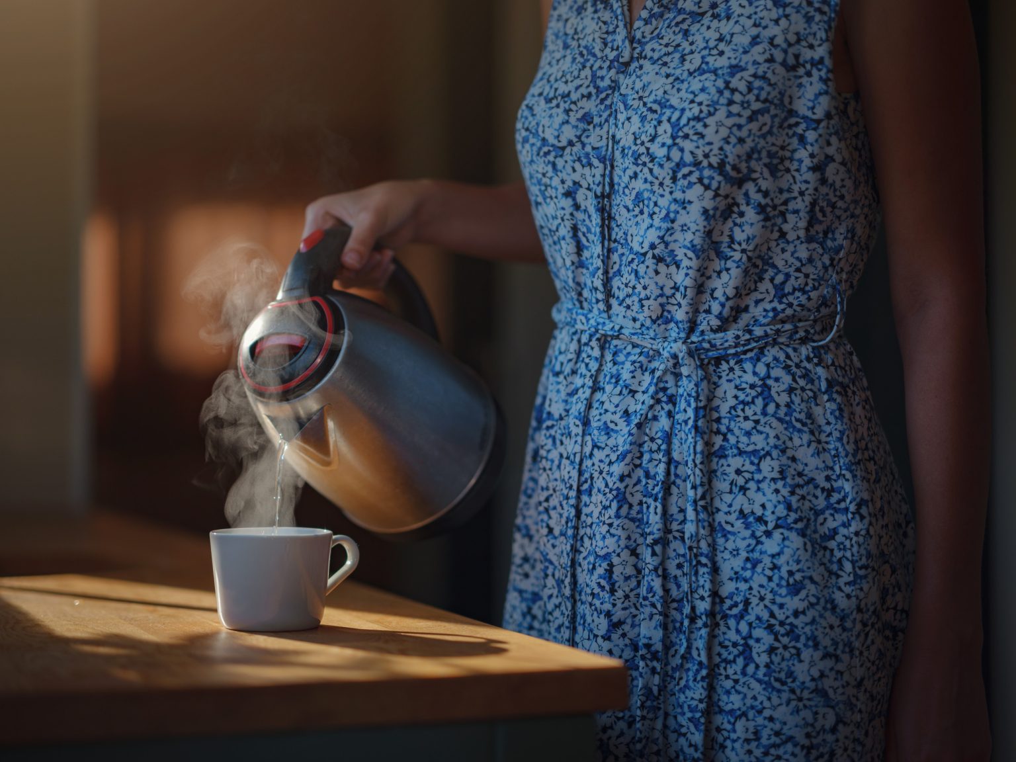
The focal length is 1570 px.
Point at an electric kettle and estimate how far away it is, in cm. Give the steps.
Pixel: (372, 400)
Opposite edges: (284, 278), (464, 519)
Span in pixels = √((464 − 284)² + (519 − 278)²) = 301 px
Real span ≈ 25.4 cm
Depth = focal length × real span ÷ span in pixels = 1570 × 25.4 ÷ 301 = 132.5 cm
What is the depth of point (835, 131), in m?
1.282
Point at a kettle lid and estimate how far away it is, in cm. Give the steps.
Pixel: (290, 346)
Opposite edges: (248, 386), (333, 309)
Span in pixels = √((333 − 248)² + (386 − 309)²) = 115 px
Real span ≈ 9.2 cm
Depth = focal length × real span ÷ span in pixels = 1570 × 9.2 ÷ 115 = 125.6 cm
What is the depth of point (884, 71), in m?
1.259
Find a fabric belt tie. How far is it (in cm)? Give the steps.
Pixel: (694, 413)
Opposite edges: (642, 645), (709, 335)
Span in pixels = √((709 − 642)² + (645 − 335)²) = 317 px
Real span ≈ 26.3 cm
Depth = focal length × real span ÷ span in pixels = 1570 × 26.3 ÷ 317 = 130.3 cm
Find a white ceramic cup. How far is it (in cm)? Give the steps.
Pixel: (276, 576)
Opposite edges: (215, 587), (358, 560)
Span in pixels = √((358 − 215)² + (587 − 560)²) = 146 px
Real span ≈ 11.1 cm
Depth = focal length × real span ÷ span in pixels = 1570 × 11.1 ÷ 146 = 119.4 cm
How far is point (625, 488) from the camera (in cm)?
130.3
